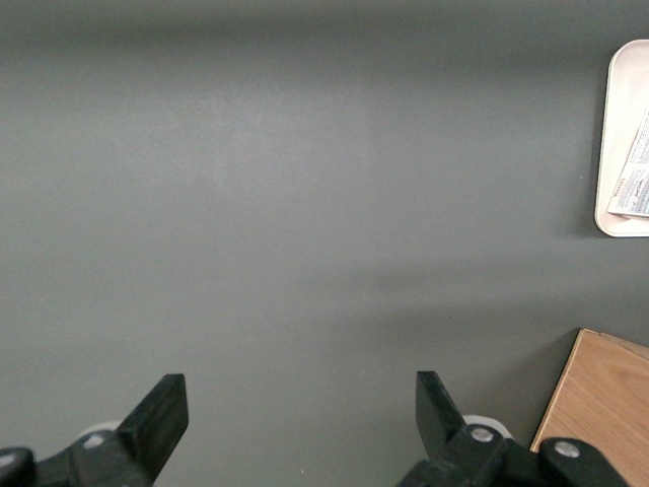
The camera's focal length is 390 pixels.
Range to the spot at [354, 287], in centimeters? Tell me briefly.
In camera coordinates, the spot at [354, 287] has a depth of 58 centimeters.
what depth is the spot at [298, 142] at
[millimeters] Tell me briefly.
In camera coordinates, the spot at [298, 142] has a depth of 546 millimeters.
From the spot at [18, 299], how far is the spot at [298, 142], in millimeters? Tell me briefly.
The Euclidean distance from the spot at [18, 299] to the spot at [298, 142] measures 476 millimeters.
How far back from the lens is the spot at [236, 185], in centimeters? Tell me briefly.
The spot at [236, 185] is at a depth of 56 centimeters.
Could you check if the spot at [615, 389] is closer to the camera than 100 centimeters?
yes
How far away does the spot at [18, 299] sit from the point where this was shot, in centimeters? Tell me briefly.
The estimated depth of the spot at [18, 299] from the camera is 58 centimeters.
